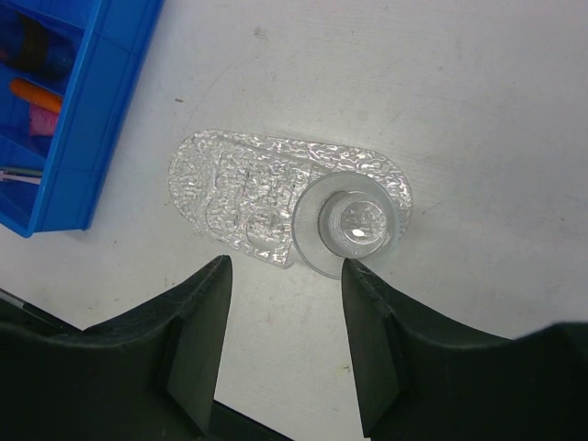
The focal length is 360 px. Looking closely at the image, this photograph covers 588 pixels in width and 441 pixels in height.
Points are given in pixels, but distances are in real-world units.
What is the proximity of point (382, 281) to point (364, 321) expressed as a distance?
0.055 ft

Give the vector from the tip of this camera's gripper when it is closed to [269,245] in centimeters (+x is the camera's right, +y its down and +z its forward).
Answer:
(-2.3, 1.2, 26.4)

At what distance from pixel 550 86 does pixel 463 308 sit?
0.22 m

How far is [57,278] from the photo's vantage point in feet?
1.74

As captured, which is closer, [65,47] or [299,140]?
[299,140]

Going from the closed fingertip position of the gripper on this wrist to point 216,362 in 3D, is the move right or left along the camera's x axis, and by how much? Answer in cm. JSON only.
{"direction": "left", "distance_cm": 2.2}

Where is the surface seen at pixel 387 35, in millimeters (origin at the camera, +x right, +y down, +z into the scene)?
(97, -188, 368)

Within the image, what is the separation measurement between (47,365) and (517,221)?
1.238ft

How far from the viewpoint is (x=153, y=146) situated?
465 mm

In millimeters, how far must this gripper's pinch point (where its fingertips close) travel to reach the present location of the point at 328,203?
182

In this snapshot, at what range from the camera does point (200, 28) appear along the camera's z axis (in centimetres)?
43.9

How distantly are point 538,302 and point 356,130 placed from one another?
0.784ft

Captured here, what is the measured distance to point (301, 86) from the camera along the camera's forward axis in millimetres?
399

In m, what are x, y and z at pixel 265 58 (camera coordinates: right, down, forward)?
(-0.030, -0.184, 0.412)

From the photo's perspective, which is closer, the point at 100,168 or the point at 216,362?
the point at 216,362

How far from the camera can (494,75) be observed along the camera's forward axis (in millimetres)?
337

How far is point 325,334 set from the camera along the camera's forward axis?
1.302ft

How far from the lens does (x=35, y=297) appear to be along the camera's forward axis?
54.6 centimetres

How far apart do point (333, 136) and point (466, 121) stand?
5.16 inches

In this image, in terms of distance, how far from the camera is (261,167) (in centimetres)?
41.6

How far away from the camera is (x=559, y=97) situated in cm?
32.1

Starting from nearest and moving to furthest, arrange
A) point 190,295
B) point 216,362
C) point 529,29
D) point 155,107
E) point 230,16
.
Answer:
1. point 190,295
2. point 216,362
3. point 529,29
4. point 230,16
5. point 155,107

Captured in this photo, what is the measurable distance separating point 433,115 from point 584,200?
0.501 ft

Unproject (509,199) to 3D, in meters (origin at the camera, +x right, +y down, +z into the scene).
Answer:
(0.203, -0.018, 0.336)

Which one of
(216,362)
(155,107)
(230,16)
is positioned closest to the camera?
(216,362)

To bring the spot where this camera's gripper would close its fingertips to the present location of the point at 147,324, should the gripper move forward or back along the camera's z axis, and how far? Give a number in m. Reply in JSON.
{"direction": "back", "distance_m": 0.072}

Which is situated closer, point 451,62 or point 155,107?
point 451,62
